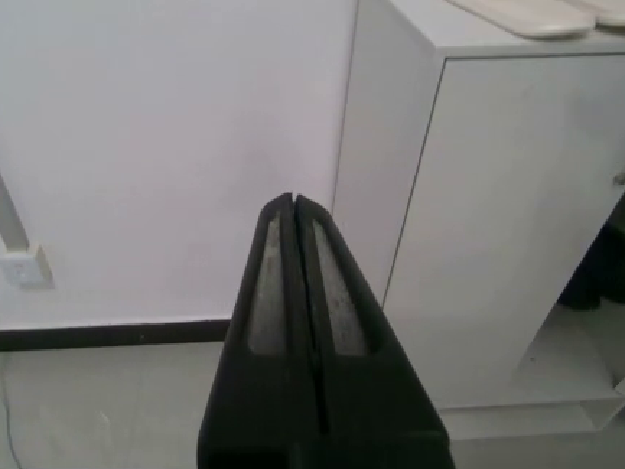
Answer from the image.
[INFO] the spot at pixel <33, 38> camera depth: 516 mm.
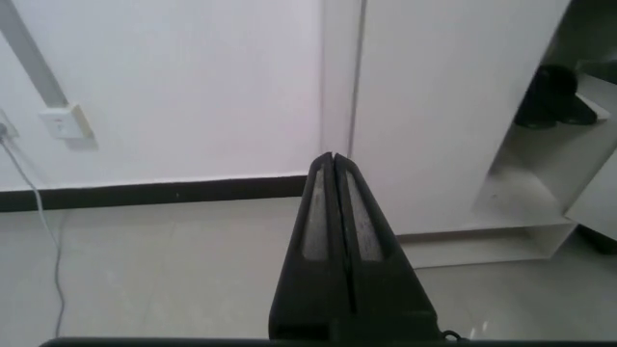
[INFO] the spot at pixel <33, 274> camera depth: 624 mm.
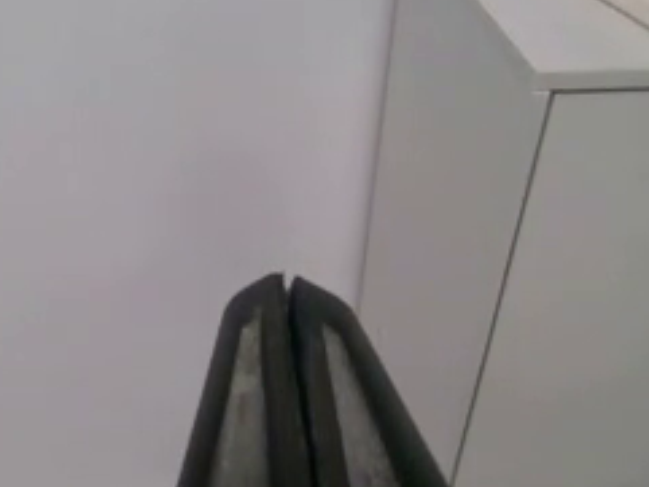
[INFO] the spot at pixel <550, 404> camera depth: 511 mm.
